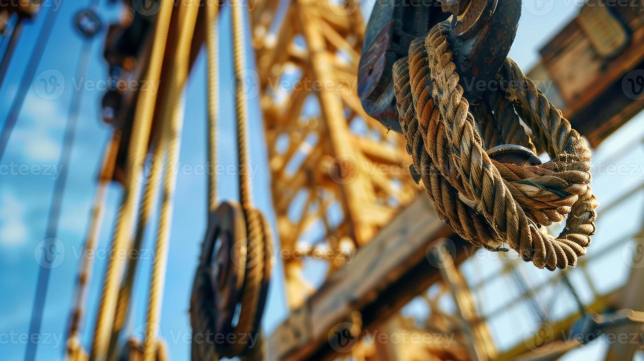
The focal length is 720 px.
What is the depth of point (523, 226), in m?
0.971
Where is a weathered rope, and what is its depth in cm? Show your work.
Pixel: (484, 178)
Opposite edges: (403, 59), (583, 254)
Size in pixels = √((583 − 403)² + (254 − 59)²) = 265 px
True size ≈ 38.0 cm
Distance = focal length × true size ÷ size in pixels = 720 × 38.0 ÷ 265 = 103.2 cm
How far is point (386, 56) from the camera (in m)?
1.181
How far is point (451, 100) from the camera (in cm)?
100.9
